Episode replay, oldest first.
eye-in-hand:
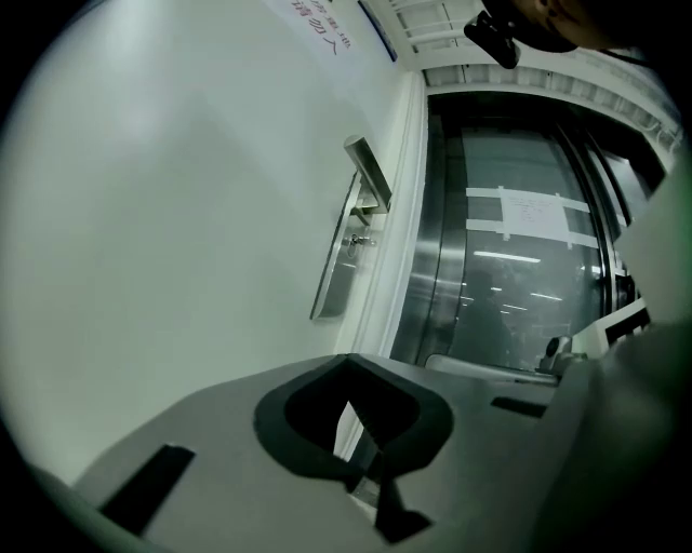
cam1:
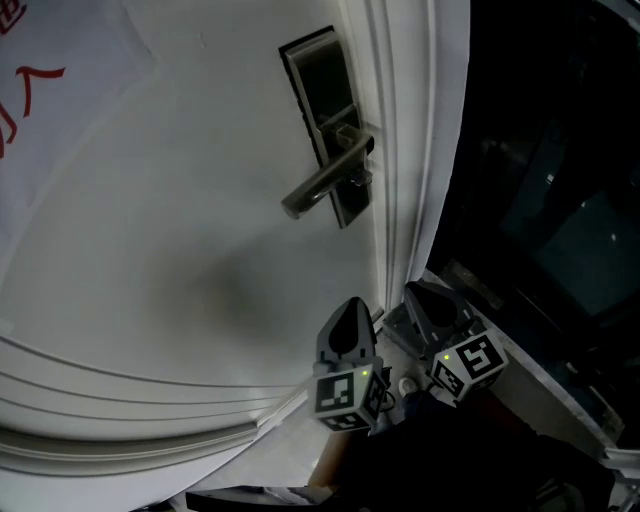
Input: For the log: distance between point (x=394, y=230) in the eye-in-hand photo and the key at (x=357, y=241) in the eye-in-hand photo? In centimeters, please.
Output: Around 11.1 cm.
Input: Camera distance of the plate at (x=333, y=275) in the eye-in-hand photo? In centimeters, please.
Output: Around 24.3 cm.
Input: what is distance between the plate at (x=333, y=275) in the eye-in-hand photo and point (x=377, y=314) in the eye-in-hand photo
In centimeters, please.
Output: Around 13.3 cm.
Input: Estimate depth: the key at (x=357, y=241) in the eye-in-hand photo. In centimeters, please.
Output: Around 26.9 cm.
